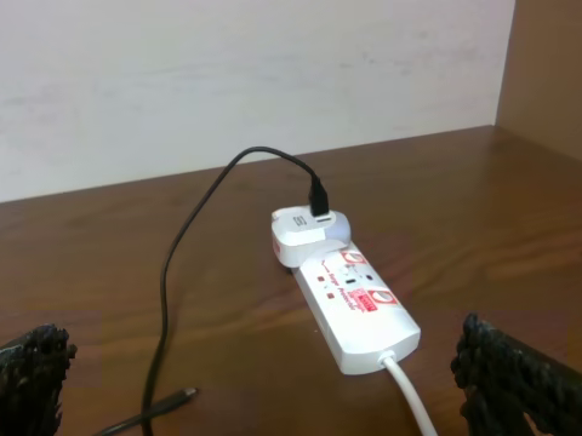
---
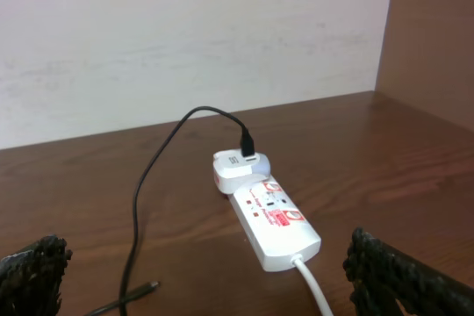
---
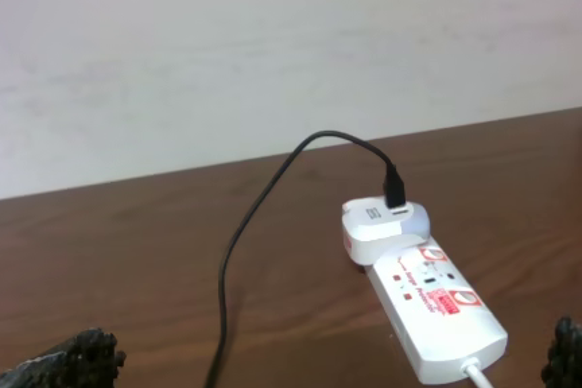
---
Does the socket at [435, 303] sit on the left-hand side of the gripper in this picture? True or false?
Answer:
False
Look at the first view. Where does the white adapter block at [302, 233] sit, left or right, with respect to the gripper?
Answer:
Right!
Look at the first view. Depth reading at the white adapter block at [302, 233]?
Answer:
Roughly 349 millimetres.
